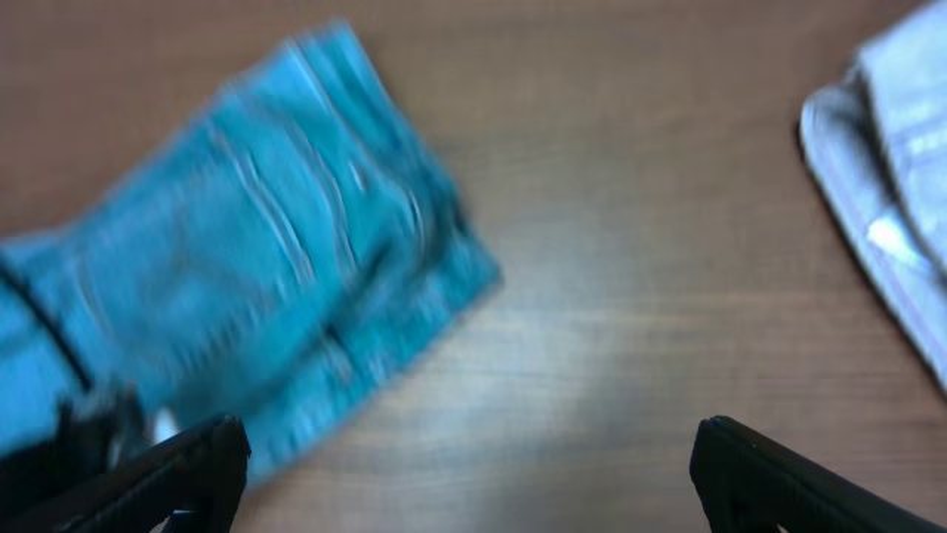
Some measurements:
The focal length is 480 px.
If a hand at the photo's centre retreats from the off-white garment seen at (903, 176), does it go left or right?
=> left
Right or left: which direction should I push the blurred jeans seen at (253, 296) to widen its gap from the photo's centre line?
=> left
